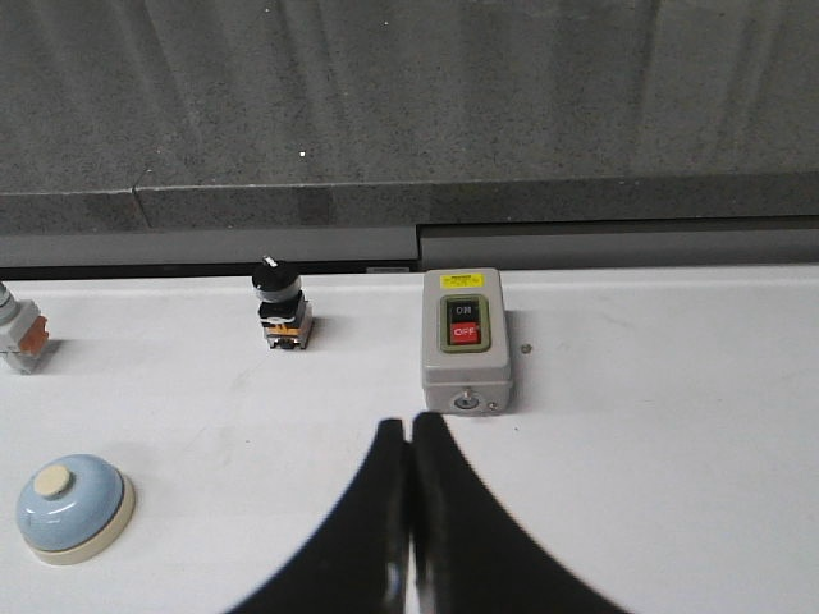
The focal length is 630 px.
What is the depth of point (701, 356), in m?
0.454
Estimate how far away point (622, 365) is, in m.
0.454
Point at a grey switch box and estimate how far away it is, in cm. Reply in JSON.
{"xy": [465, 344], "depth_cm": 40.8}
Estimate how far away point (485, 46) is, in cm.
67.5
